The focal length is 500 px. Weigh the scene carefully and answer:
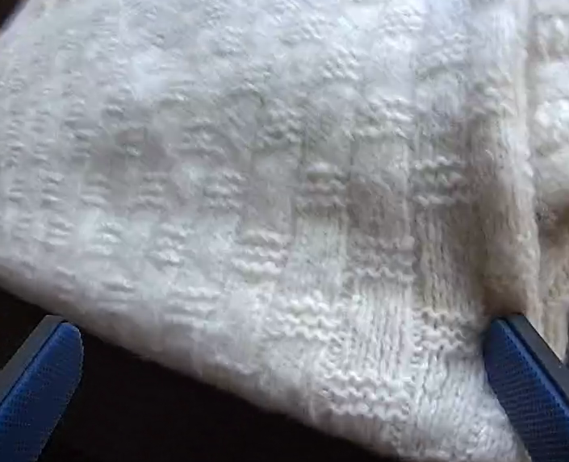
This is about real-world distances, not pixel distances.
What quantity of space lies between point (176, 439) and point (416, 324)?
0.102 meters

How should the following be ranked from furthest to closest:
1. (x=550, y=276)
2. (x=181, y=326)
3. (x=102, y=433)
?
1. (x=102, y=433)
2. (x=181, y=326)
3. (x=550, y=276)

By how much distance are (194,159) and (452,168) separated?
0.083 meters

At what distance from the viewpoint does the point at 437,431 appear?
0.105 meters

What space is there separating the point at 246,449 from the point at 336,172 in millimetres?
94

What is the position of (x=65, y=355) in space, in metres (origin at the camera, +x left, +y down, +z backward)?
(0.051, 0.030, -0.107)

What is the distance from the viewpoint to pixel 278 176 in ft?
0.471

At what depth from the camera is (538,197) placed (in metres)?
0.112

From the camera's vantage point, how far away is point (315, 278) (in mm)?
130

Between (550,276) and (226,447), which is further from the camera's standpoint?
(226,447)

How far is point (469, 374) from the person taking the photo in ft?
0.362

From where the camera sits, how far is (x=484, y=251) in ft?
0.368

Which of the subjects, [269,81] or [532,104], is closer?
[532,104]

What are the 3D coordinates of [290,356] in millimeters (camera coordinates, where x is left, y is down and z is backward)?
(-2, 31, -122)

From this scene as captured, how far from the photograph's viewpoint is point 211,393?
0.169 meters

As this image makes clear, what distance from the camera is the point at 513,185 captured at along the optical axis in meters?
0.108

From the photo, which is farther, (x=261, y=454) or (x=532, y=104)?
(x=261, y=454)

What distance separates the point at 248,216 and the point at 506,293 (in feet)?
0.245

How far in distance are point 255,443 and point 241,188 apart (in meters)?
0.082

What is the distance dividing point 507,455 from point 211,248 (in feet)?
0.323

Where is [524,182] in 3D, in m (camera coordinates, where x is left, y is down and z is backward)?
(-0.057, -0.010, -0.108)

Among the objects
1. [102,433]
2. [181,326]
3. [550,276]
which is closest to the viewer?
[550,276]

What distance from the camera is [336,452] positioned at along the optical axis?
0.137 m
